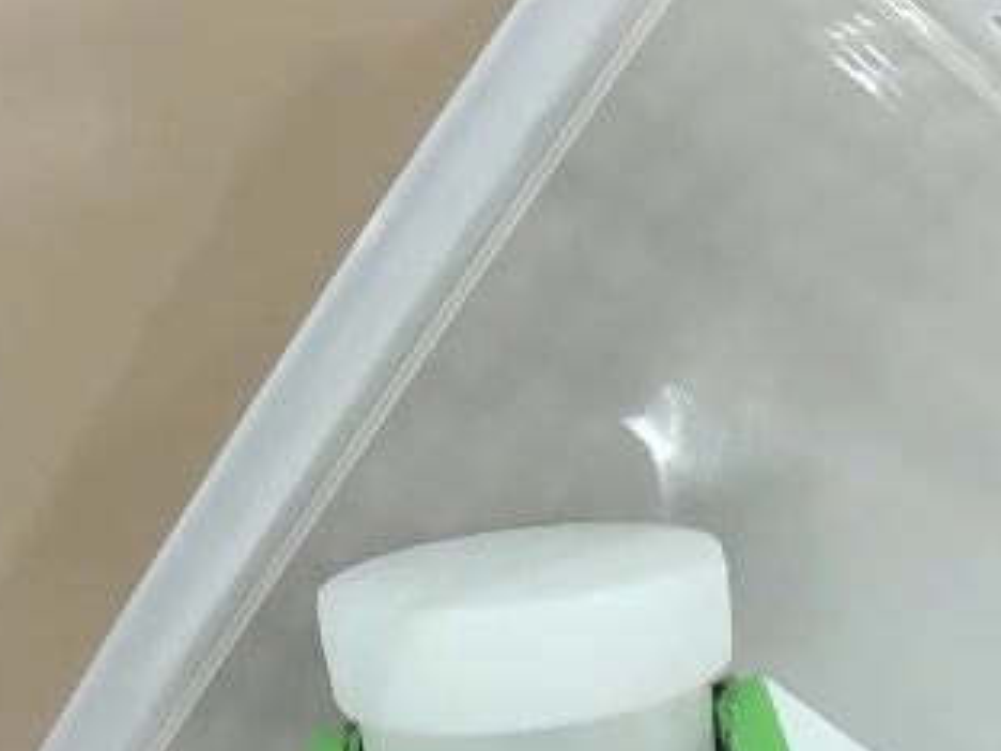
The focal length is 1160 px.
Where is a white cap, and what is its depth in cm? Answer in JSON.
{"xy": [530, 627], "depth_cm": 12.1}
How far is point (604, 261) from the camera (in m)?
0.17
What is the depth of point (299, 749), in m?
0.19
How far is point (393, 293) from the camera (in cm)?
16.5
